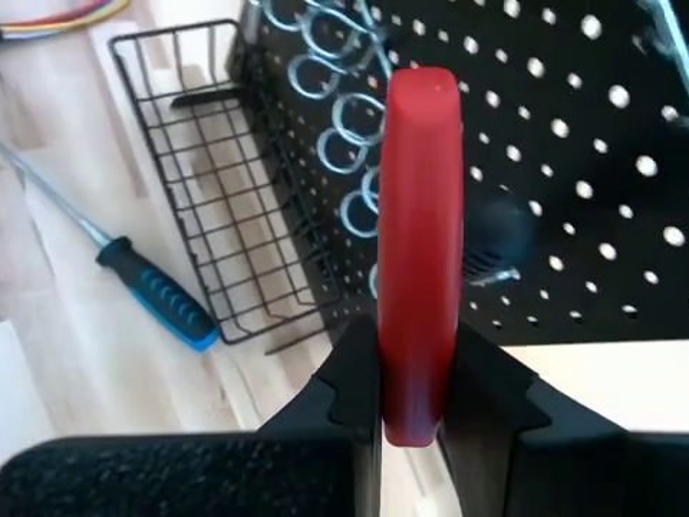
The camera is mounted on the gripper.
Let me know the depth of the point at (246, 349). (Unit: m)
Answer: approximately 0.446 metres
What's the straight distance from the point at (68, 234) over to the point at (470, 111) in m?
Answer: approximately 0.358 metres
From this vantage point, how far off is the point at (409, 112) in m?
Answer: approximately 0.074 metres
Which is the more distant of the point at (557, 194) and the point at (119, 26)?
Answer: the point at (119, 26)
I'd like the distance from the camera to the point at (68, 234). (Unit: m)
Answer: approximately 0.409 metres
